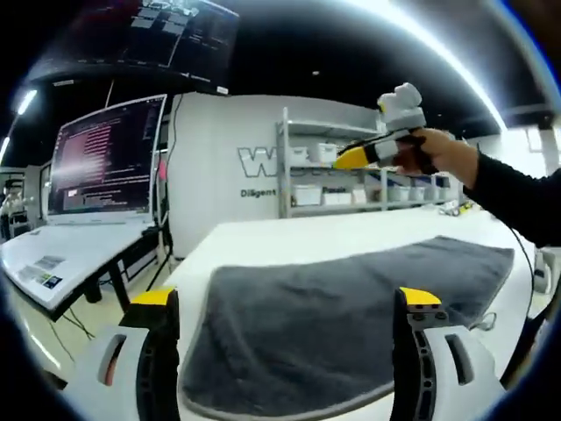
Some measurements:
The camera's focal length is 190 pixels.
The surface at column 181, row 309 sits 22.7 cm from the camera.
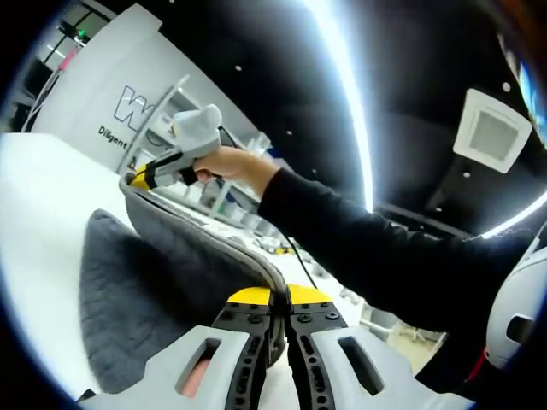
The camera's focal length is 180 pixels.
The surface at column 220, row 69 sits 221.1 cm from the camera.
